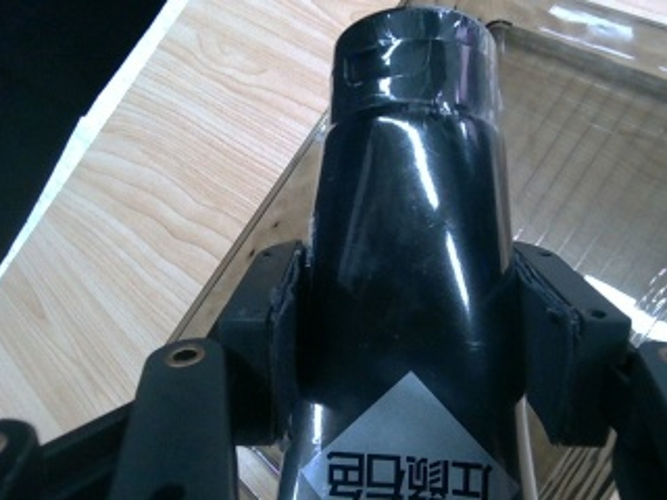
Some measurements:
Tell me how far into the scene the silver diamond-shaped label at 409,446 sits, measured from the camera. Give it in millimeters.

Around 73 mm.

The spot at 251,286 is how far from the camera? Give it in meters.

Looks like 0.079 m.

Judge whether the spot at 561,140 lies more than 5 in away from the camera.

yes

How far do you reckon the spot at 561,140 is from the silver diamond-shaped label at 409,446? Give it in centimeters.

My estimate is 19.6 cm.

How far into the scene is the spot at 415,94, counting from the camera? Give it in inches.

Estimated at 3.2 in.

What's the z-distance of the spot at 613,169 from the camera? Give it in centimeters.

About 20.5 cm.

